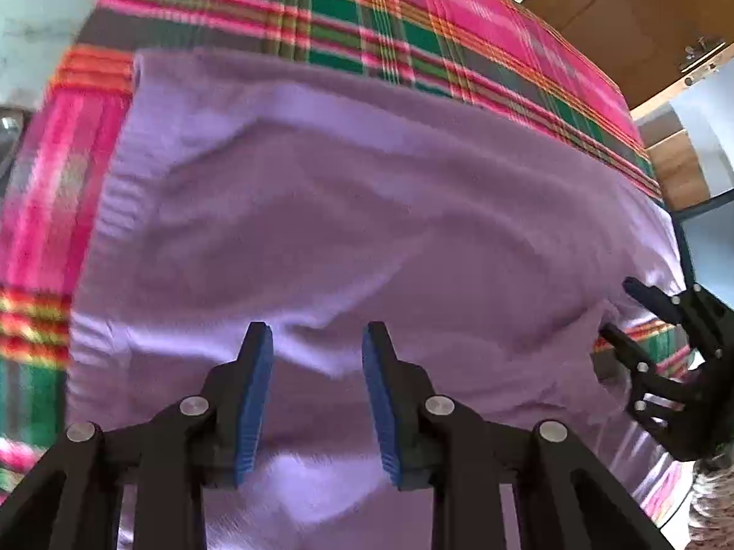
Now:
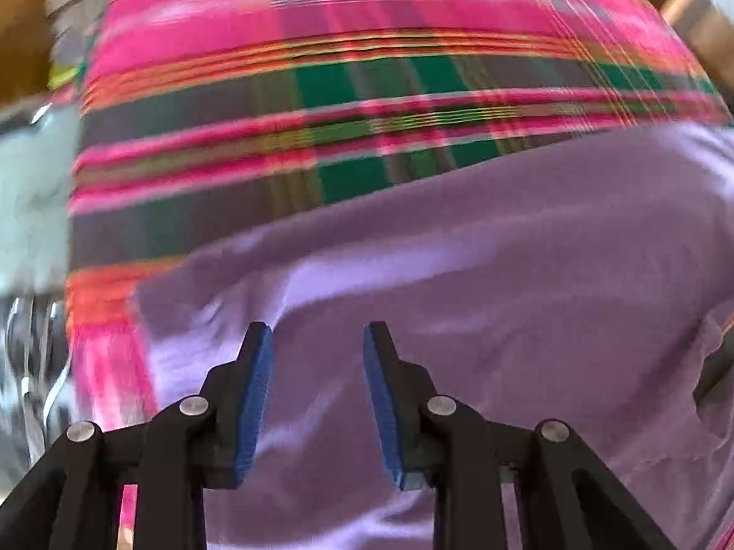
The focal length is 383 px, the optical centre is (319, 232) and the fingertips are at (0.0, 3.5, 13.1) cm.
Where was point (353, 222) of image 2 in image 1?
[338, 84]
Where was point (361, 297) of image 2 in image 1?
[331, 136]
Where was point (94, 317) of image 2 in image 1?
[83, 81]
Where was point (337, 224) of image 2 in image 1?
[325, 79]
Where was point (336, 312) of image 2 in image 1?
[307, 136]
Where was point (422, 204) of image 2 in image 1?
[396, 99]
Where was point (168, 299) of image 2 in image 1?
[169, 72]
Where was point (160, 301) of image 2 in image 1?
[162, 68]
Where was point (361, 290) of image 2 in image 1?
[332, 130]
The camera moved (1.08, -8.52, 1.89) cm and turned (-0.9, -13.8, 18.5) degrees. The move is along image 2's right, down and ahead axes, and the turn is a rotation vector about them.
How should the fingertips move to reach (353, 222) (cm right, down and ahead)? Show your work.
Match in image 1: (338, 84)
Lens distortion: small
With the camera's turn undone = (338, 84) rotated by (0.9, 13.8, -18.5) degrees = (380, 60)
Disparity in y = 60 - 222 = -162 px
Pixels from centre = 60 - 232 = -172 px
Depth = (focal length * move down - pixels from centre * move ahead) / disparity = (383 * (-8.52) - (-172) * 1.89) / (-162) = (-3263.16 - (-325.08)) / (-162) = -2938.08 / (-162) = 18.1 cm
Right of the camera = (x - centre x) * depth / focal length = (353 - 319) * 18.1 / 383 = 1.6 cm
Down from the camera = (y - centre y) * depth / focal length = (222 - 232) * 18.1 / 383 = -0.5 cm
Offset = (right, down, depth) - fingertips = (1.6, -0.5, 18.1) - (0.0, 3.5, 13.1) = (1.6, -4.0, 5.0) cm
Between the fingers? no
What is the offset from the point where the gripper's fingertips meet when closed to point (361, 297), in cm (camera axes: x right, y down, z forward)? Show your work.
Match in image 1: (331, 136)
Lens distortion: small
With the camera's turn undone = (331, 136) rotated by (0.9, 13.8, -18.5) degrees = (391, 113)
Disparity in y = 113 - 297 = -184 px
Pixels from centre = 113 - 232 = -119 px
Depth = (focal length * move down - pixels from centre * move ahead) / disparity = (383 * (-8.52) - (-119) * 1.89) / (-184) = (-3263.16 - (-224.91)) / (-184) = -3038.25 / (-184) = 16.5 cm
Right of the camera = (x - centre x) * depth / focal length = (361 - 319) * 16.5 / 383 = 1.8 cm
Down from the camera = (y - centre y) * depth / focal length = (297 - 232) * 16.5 / 383 = 2.8 cm
Offset = (right, down, depth) - fingertips = (1.8, 2.8, 16.5) - (0.0, 3.5, 13.1) = (1.8, -0.7, 3.4) cm
Between the fingers? no
